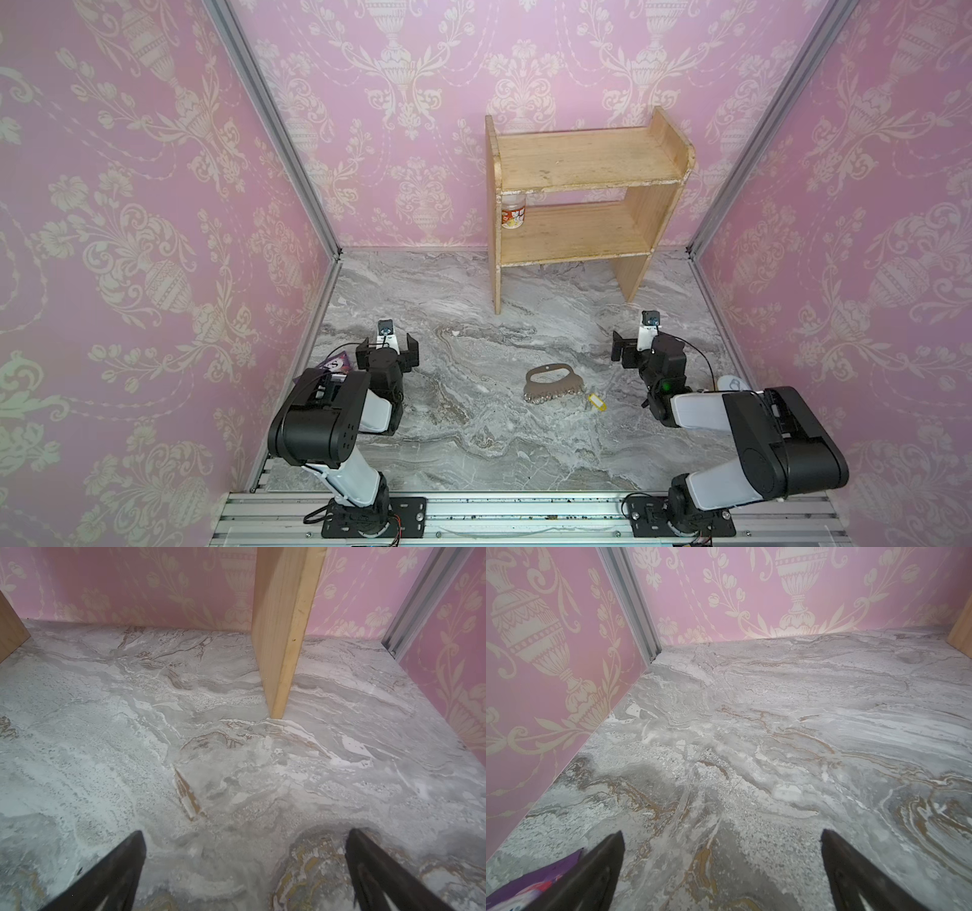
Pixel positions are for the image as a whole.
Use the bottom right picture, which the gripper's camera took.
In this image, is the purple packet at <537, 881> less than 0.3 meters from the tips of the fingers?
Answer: yes
